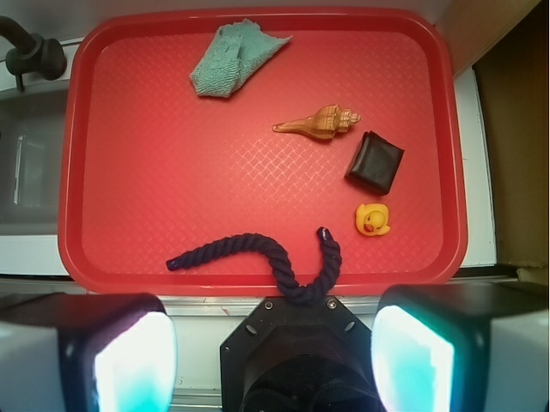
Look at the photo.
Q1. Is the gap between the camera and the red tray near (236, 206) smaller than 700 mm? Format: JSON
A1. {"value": true}

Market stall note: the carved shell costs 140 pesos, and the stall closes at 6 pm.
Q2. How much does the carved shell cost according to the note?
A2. The carved shell costs 140 pesos.

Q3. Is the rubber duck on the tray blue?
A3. No, the rubber duck is yellow.

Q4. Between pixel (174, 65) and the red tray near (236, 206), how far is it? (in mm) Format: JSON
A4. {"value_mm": 173}

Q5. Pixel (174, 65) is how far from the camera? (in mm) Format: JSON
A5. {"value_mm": 308}

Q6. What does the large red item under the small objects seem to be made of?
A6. Plastic

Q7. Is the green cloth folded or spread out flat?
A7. Folded

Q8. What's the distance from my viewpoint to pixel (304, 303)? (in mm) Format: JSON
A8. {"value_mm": 257}

